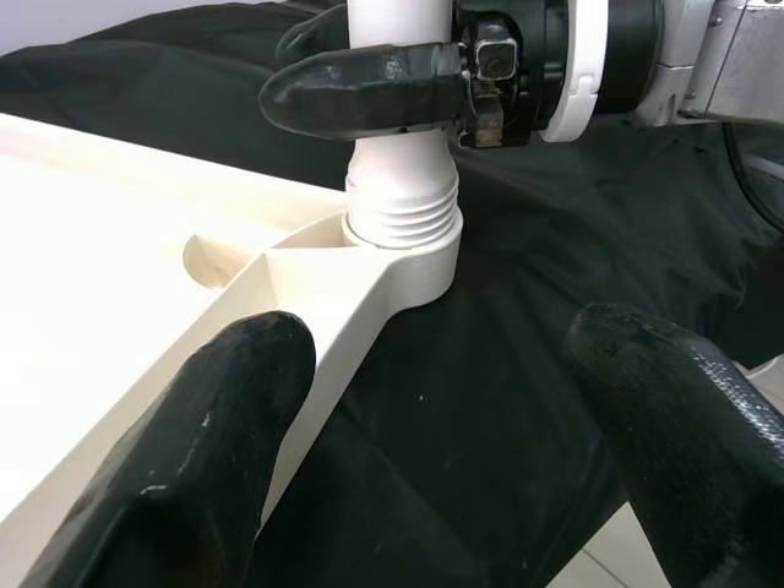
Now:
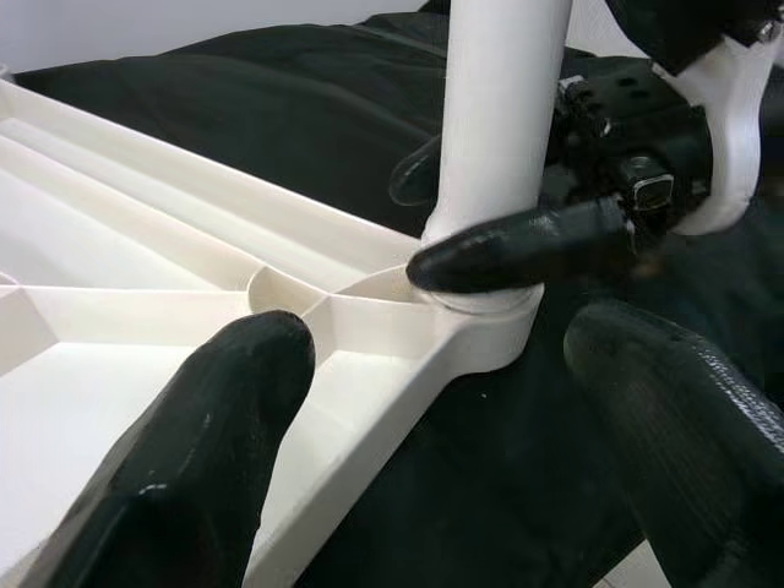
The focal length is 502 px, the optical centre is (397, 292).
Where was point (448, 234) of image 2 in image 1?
moved
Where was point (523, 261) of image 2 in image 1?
moved
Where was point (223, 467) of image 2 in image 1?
on the gripper
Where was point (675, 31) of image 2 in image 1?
out of view
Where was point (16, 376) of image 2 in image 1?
out of view
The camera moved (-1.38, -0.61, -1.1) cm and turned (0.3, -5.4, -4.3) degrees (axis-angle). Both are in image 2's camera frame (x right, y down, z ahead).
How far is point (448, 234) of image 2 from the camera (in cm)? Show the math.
Match in image 1: it moved, so can't triangulate
Depth: about 17.7 cm
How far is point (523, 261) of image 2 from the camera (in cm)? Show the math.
Match in image 1: it moved, so can't triangulate
Depth: about 16.0 cm
